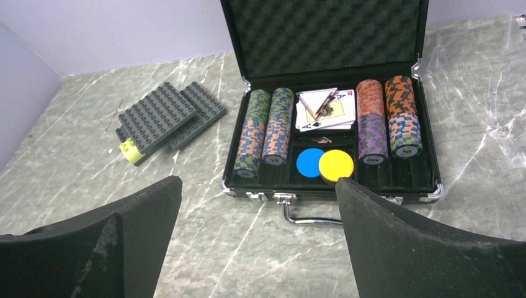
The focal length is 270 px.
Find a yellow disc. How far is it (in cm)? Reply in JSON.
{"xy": [337, 164], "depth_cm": 39.5}
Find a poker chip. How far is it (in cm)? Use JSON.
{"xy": [280, 115], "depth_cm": 44.0}
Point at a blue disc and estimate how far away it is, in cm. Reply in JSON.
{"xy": [307, 161], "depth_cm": 42.1}
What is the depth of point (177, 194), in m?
0.144
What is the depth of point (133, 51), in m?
0.707
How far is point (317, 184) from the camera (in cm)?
40.0
